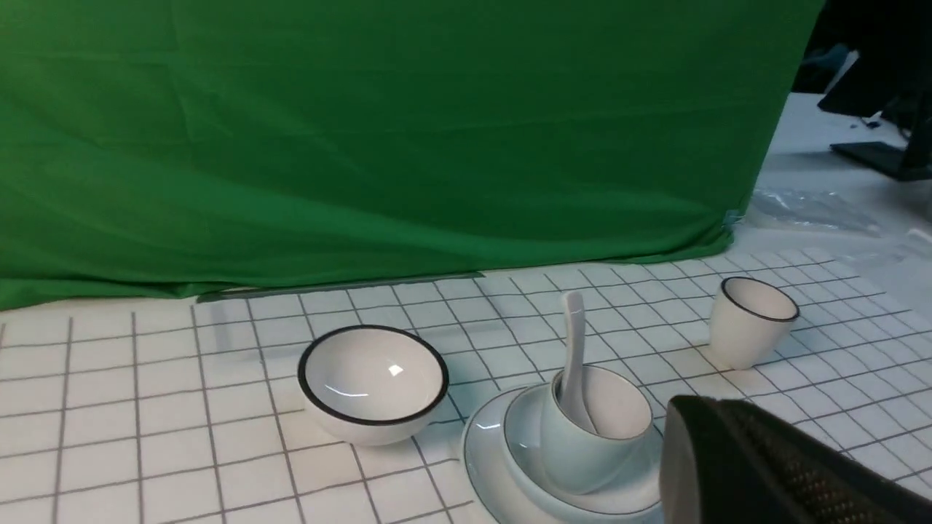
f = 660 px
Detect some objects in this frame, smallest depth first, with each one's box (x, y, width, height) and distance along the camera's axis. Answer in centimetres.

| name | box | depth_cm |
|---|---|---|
| light gray cup | [540, 365, 112, 129] | 45.0 |
| white spoon | [558, 291, 38, 142] | 47.7 |
| white bowl with black rim | [297, 325, 152, 120] | 52.1 |
| green cloth | [0, 0, 821, 309] | 54.6 |
| white cup with black rim | [710, 277, 89, 93] | 63.1 |
| clear plastic bag | [746, 188, 136, 49] | 108.9 |

